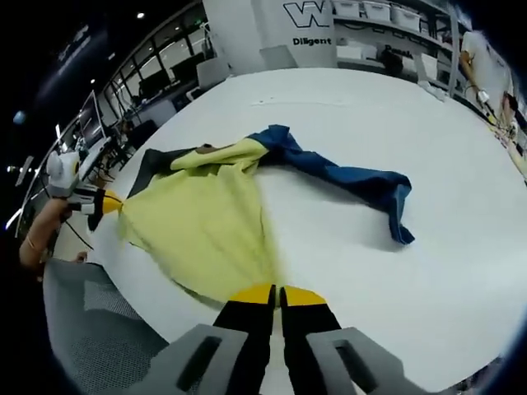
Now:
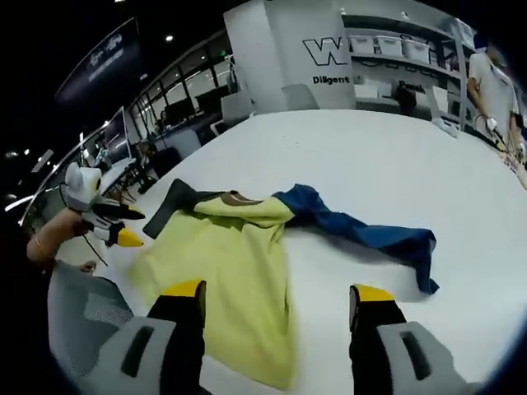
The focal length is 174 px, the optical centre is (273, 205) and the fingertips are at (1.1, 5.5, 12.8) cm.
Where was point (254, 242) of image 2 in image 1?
[229, 180]
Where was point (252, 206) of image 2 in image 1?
[226, 148]
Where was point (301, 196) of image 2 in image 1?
[274, 133]
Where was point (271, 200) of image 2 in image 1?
[245, 141]
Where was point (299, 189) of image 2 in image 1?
[273, 128]
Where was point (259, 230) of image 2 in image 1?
[234, 168]
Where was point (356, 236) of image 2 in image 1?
[328, 175]
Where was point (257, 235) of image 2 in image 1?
[232, 173]
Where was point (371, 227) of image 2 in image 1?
[343, 168]
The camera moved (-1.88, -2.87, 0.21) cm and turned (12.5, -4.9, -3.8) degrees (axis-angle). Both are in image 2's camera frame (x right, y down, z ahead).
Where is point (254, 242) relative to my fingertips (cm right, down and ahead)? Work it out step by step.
Same point in image 1: (229, 180)
Lens distortion: too large to triangulate
Estimated depth ≈ 24.9 cm
Right of the camera = (x − centre x) × depth ÷ focal length = (254 − 273) × 24.9 ÷ 174 = -2.7 cm
Down from the camera = (y − centre y) × depth ÷ focal length = (242 − 205) × 24.9 ÷ 174 = 5.3 cm
Offset = (right, down, depth) − fingertips = (-2.7, 5.3, 24.9) − (1.1, 5.5, 12.8) = (-3.8, -0.2, 12.1) cm
Would the fingertips close on that exact spot? no
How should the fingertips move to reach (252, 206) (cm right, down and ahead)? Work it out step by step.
Same point in image 1: (226, 148)
Lens distortion: too large to triangulate
Estimated depth ≈ 27.8 cm
Right of the camera = (x − centre x) × depth ÷ focal length = (252 − 273) × 27.8 ÷ 174 = -3.4 cm
Down from the camera = (y − centre y) × depth ÷ focal length = (206 − 205) × 27.8 ÷ 174 = 0.2 cm
Offset = (right, down, depth) − fingertips = (-3.4, 0.2, 27.8) − (1.1, 5.5, 12.8) = (-4.5, -5.3, 15.0) cm
Would the fingertips close on that exact spot? no
